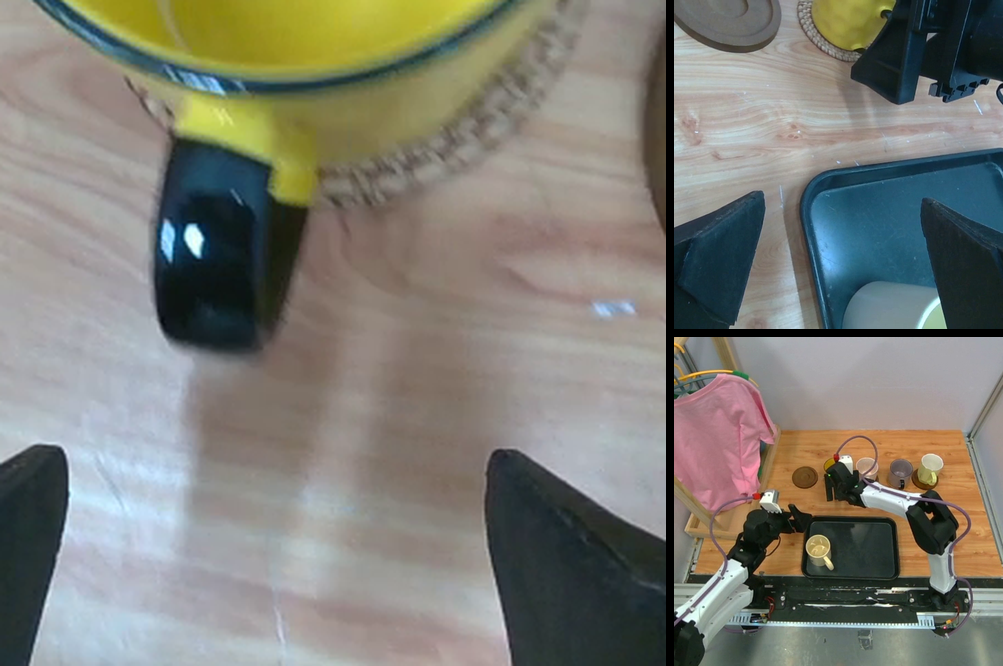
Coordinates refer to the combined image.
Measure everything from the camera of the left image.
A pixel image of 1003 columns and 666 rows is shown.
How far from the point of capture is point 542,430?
19.4cm

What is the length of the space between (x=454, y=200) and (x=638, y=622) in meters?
0.125

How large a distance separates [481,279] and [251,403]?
5.9 cm

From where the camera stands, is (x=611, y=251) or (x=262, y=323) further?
(x=611, y=251)

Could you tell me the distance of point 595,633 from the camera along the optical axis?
9.4 cm

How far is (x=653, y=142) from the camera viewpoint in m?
0.184

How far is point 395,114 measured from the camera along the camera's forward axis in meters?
0.128

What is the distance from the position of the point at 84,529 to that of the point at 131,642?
2.9 cm

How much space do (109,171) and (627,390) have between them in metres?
0.127

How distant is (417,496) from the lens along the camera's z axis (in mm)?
197

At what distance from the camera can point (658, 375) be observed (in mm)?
193

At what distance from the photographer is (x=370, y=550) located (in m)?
0.198

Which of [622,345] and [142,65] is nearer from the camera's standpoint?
[142,65]

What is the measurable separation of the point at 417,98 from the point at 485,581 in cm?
11.8

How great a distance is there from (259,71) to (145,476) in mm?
122

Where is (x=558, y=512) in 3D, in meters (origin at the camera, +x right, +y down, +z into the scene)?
(0.029, 0.023, 0.111)

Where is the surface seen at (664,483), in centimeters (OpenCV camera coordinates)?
(7.4, 3.4, 19.4)

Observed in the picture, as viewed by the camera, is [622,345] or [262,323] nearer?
[262,323]

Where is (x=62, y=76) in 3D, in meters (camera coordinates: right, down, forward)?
(-0.062, -0.059, 0.196)

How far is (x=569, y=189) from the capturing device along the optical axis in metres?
0.192

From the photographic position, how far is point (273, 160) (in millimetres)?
115
